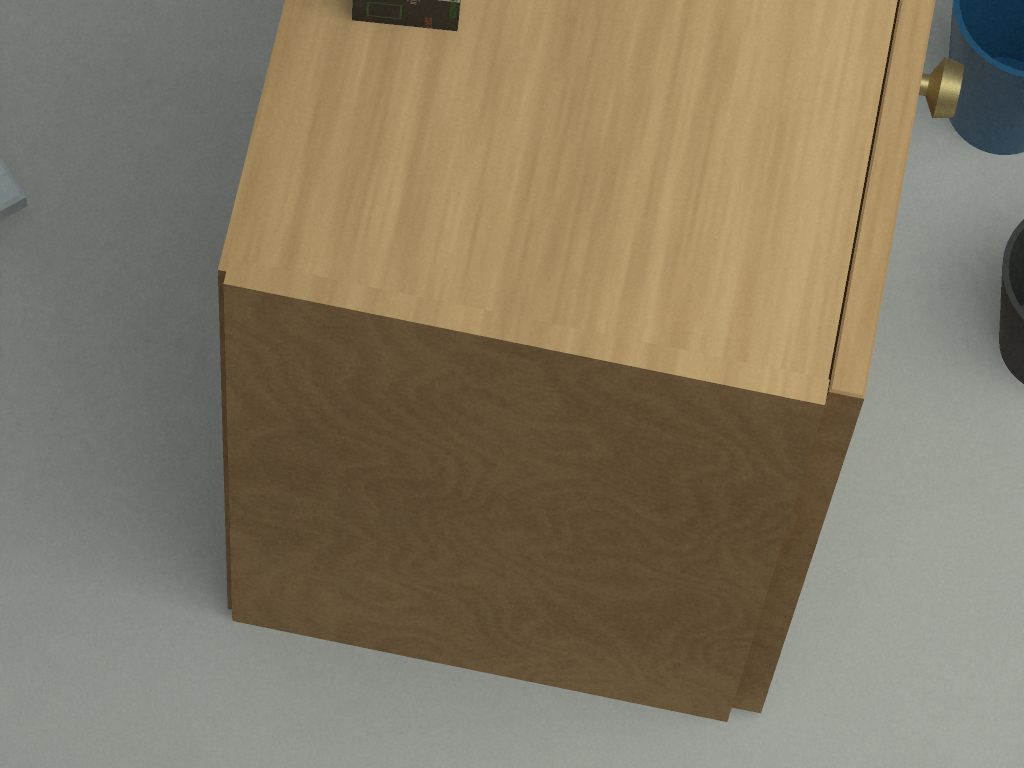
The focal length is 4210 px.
The z-distance from the camera to the spot at (146, 223) is 2.05 meters.
The z-distance from the camera to the spot at (631, 679) is 1.93 meters.
The z-distance from the camera to the spot at (650, 483) is 1.72 meters.
The z-distance from the camera to the spot at (658, 433) is 1.67 meters.
The z-distance from the camera to the spot at (462, 642) is 1.93 meters.
The z-distance from the camera to the spot at (957, 127) is 2.08 meters.
Seen from the camera, the spot at (598, 667) lies at a depth of 1.93 meters.
